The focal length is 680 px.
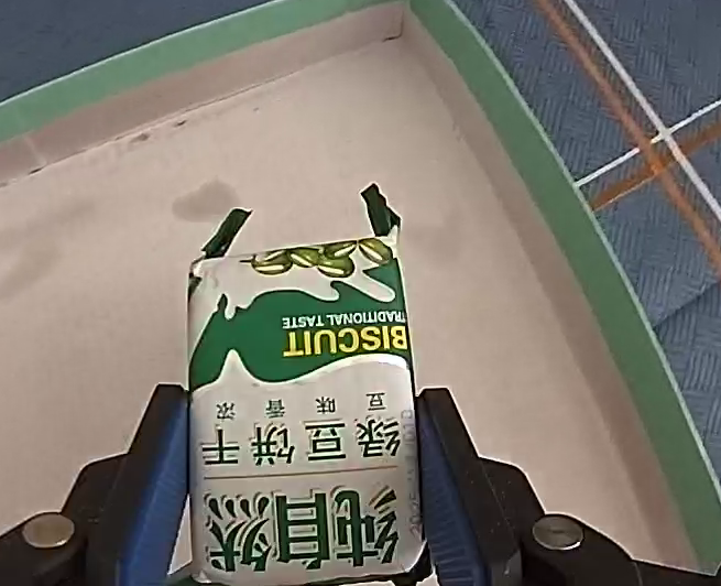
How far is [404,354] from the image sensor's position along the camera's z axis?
0.11 metres

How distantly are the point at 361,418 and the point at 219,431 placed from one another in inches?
0.91

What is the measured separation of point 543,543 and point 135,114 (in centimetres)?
16.0

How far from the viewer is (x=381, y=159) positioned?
0.19 metres

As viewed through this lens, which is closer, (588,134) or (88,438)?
(88,438)

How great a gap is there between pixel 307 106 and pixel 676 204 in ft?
0.38

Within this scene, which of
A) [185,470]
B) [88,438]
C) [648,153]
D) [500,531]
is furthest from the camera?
[648,153]

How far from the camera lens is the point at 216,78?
18.5 cm

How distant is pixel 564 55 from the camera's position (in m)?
0.20

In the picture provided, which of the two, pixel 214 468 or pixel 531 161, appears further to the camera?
pixel 531 161

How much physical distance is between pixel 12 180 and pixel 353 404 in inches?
5.34

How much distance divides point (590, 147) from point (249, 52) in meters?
0.10

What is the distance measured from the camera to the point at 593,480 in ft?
0.53

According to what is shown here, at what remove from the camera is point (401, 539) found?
4.19 inches

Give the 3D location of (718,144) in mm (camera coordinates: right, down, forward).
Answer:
(116, -44, 192)

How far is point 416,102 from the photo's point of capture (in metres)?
0.19

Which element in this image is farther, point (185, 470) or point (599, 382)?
point (599, 382)

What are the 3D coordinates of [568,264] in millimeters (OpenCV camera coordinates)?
(54, -6, 169)

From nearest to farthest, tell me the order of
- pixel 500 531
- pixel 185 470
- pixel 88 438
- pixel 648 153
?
1. pixel 500 531
2. pixel 185 470
3. pixel 88 438
4. pixel 648 153

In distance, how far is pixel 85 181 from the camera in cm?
18.4

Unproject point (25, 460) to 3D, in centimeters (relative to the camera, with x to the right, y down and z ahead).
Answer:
(-8.7, 4.7, 16.1)

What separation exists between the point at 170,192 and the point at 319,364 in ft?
0.31

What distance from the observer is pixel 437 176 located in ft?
0.61
